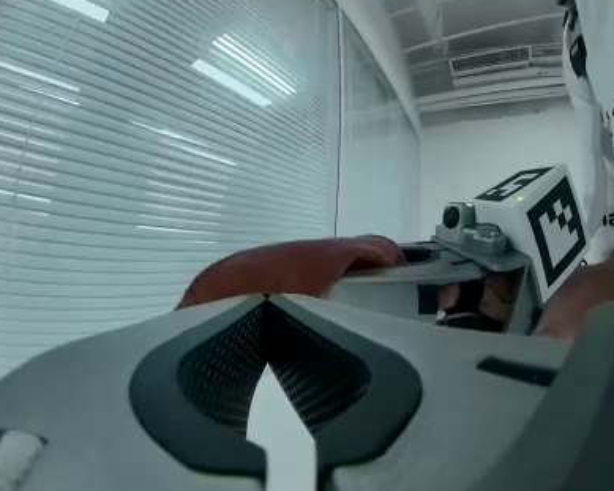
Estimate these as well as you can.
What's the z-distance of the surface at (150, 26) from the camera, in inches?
10.9 in
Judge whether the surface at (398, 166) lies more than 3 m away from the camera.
Nope
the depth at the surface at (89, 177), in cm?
28.0 cm
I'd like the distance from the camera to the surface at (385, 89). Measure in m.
1.444 m
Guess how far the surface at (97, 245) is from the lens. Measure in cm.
31.4 cm
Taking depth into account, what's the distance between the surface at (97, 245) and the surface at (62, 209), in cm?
8.3 cm
